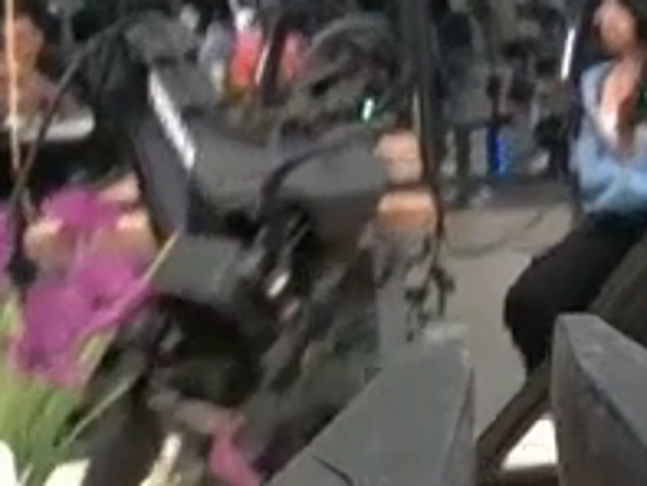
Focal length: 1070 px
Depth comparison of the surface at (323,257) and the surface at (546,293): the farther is the surface at (546,293).
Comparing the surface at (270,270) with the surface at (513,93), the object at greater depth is the surface at (513,93).
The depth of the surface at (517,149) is 2.5 meters.
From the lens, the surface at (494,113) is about 2.7 meters away.
